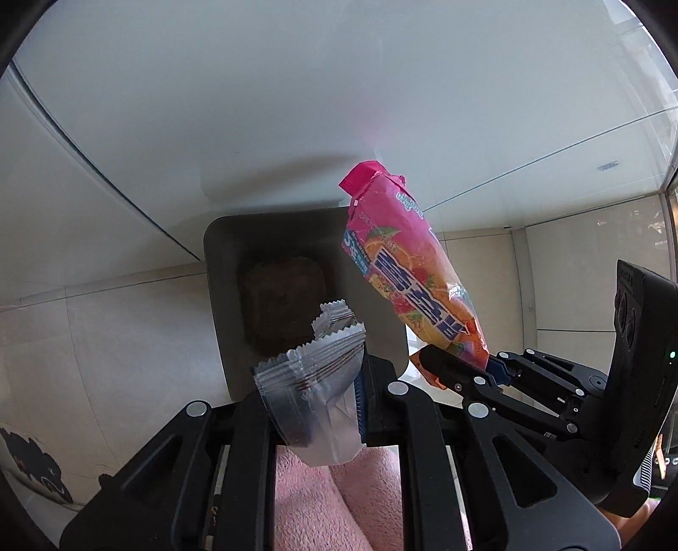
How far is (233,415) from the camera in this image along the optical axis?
72 mm

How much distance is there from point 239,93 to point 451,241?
829 mm

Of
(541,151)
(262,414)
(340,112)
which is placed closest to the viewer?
(262,414)

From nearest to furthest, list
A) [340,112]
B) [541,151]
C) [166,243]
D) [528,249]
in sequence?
[340,112] < [541,151] < [166,243] < [528,249]

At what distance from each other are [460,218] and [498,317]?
577 millimetres

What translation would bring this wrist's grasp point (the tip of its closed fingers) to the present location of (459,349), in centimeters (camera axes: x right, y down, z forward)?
(7.4, 1.3, 1.2)

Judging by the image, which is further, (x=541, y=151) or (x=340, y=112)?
(x=541, y=151)

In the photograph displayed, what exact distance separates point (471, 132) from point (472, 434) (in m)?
0.183

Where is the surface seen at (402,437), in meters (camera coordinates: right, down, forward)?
(0.018, 0.048, 0.063)

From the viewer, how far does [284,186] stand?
0.698ft

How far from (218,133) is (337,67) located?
71 millimetres

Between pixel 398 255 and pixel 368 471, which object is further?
pixel 368 471

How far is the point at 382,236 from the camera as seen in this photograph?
14.6 cm

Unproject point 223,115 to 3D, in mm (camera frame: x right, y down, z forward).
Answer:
(-55, -76, 100)

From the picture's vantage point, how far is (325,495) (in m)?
0.302

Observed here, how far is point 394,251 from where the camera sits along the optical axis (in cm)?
14.4

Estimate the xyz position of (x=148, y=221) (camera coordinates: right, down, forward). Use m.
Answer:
(-0.187, -0.050, 0.201)

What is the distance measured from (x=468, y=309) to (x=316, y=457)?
0.363ft

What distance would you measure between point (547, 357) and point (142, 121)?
0.915 ft

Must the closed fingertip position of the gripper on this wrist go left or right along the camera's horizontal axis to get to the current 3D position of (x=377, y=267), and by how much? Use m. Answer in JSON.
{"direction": "right", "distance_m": 0.023}

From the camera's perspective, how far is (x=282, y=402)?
0.066m

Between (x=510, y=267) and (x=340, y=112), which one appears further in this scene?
(x=510, y=267)

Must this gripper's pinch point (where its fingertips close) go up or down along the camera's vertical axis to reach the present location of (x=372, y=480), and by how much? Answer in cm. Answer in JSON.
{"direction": "down", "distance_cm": 30.6}

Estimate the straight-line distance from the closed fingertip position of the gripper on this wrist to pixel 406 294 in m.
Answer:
0.049

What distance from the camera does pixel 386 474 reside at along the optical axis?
328mm

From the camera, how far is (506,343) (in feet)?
2.932

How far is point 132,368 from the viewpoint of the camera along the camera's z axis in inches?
17.99
